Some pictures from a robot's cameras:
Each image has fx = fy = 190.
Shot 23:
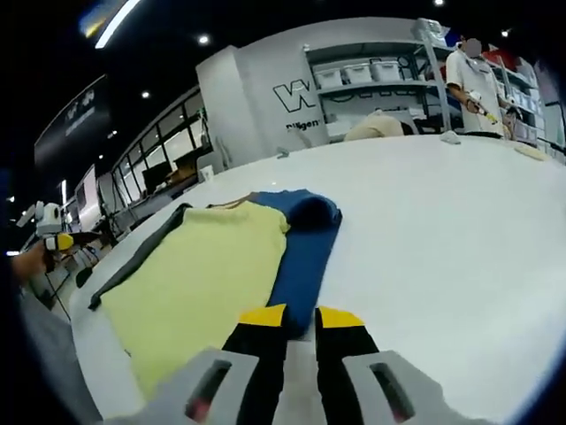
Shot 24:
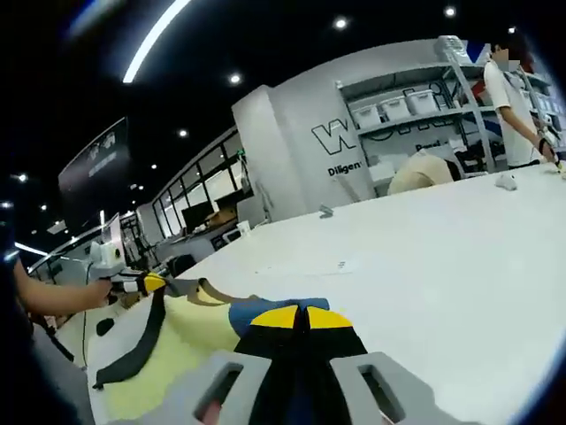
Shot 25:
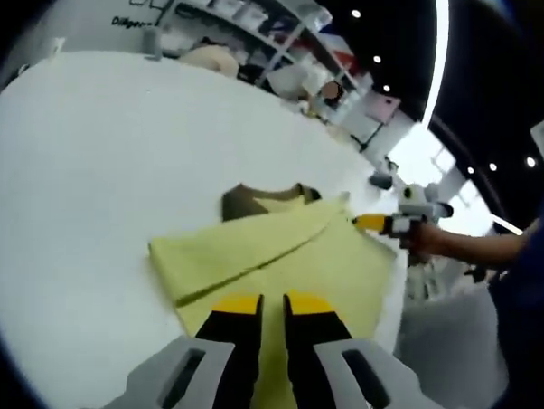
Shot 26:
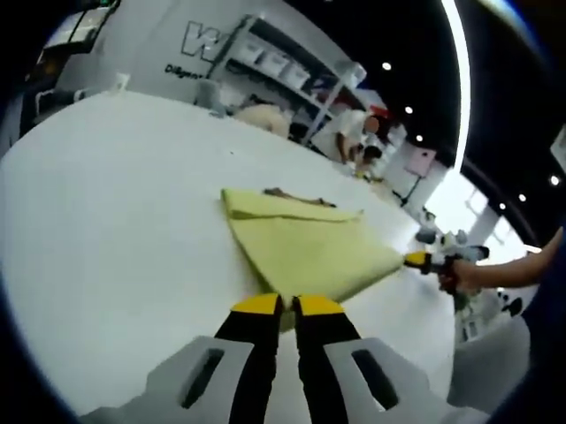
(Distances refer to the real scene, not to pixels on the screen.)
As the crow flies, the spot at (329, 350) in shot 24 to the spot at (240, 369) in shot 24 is 3.8 cm.
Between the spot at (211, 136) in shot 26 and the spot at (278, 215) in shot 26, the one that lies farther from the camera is the spot at (211, 136) in shot 26.
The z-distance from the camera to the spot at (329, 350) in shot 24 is 6.7 cm.
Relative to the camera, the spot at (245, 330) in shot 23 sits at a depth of 7.5 cm.
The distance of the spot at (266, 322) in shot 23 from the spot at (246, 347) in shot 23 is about 1.9 cm.
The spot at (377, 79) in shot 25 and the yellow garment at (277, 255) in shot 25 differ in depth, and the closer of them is the yellow garment at (277, 255) in shot 25.
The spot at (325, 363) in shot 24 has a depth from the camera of 5.8 cm.
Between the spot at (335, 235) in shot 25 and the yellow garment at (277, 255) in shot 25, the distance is 12.9 cm.
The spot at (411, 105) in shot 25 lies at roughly 356.2 cm from the camera.
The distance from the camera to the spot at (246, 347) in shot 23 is 6.3 cm.
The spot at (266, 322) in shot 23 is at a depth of 8.1 cm.
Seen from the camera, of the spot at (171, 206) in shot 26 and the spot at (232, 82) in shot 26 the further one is the spot at (232, 82) in shot 26.
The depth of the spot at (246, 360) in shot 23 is 5.4 cm.
